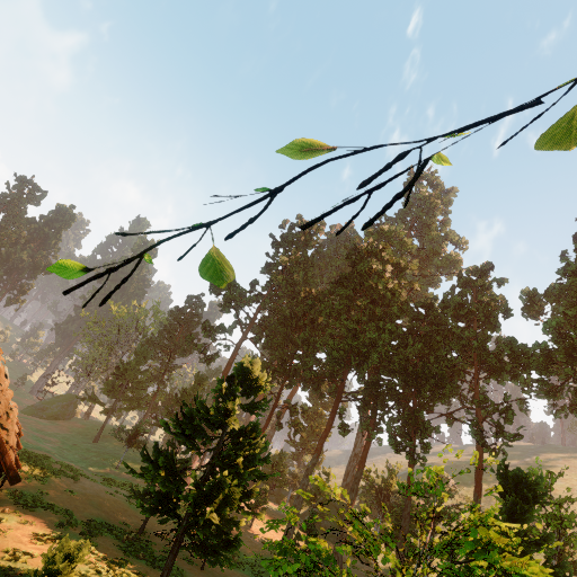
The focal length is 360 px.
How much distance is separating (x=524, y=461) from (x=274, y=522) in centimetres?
8327

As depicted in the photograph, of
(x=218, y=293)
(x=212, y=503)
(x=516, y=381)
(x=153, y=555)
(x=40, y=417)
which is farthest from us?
(x=40, y=417)

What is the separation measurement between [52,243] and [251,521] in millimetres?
71087

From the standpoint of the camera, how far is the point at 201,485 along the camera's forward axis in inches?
457

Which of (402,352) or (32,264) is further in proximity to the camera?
(32,264)

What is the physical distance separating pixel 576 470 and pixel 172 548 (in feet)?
259

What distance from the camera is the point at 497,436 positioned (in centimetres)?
2640

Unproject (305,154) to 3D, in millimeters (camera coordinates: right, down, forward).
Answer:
(108, -808, 2238)

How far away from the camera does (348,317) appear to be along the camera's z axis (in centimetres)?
3663

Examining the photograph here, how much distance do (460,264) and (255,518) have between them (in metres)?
43.3

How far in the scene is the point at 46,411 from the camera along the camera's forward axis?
177 ft

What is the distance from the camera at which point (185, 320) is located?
2284 inches

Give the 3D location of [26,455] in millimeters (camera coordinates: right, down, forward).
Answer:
(-19756, 12694, 26772)

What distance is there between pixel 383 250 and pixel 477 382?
1555 cm

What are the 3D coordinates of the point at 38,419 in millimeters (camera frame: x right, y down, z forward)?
(-35932, 19045, 51334)

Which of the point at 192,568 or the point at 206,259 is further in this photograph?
the point at 192,568

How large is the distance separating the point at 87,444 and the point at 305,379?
29.4m

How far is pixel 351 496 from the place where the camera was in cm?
3079

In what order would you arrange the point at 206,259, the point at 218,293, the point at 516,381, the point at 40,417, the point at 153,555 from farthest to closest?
the point at 40,417, the point at 218,293, the point at 516,381, the point at 153,555, the point at 206,259

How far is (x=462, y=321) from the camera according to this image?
3604 cm

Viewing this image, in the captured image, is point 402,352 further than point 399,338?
No

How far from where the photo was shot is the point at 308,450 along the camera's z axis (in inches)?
2272

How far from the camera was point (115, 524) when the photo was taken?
818 inches
